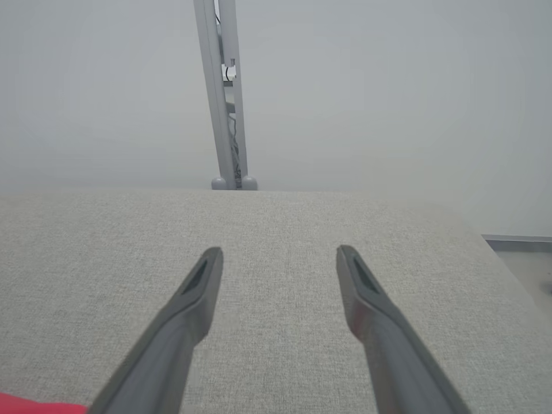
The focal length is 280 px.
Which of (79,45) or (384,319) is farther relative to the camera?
(79,45)

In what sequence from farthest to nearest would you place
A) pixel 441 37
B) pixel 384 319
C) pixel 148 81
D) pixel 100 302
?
pixel 148 81 > pixel 441 37 > pixel 100 302 > pixel 384 319

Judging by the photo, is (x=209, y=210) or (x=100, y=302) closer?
(x=100, y=302)

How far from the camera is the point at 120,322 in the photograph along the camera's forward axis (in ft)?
0.743

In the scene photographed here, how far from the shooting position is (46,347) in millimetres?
208

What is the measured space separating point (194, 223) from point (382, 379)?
31.4 centimetres

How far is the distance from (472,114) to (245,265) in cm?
59.8

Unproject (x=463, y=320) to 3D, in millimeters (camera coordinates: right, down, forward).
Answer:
(167, 101, 241)

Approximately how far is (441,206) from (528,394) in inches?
9.66

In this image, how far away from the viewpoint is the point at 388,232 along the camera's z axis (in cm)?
33.7

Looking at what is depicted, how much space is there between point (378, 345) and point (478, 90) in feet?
2.250

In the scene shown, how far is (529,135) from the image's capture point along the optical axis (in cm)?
60.8

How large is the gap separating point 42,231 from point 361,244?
1.230 ft

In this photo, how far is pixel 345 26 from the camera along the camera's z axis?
0.550 meters

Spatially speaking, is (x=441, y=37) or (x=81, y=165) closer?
(x=441, y=37)

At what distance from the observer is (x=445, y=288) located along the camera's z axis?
27.0cm

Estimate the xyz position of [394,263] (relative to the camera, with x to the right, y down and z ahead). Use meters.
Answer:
(0.126, 0.059, 0.295)

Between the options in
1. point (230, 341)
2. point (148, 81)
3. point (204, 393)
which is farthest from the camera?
point (148, 81)

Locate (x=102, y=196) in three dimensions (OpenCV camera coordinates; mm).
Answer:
(-245, -14, 402)

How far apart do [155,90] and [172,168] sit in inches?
6.86

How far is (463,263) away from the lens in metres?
0.300

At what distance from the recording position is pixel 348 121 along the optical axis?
63.0 cm

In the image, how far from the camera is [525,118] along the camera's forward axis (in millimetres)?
590
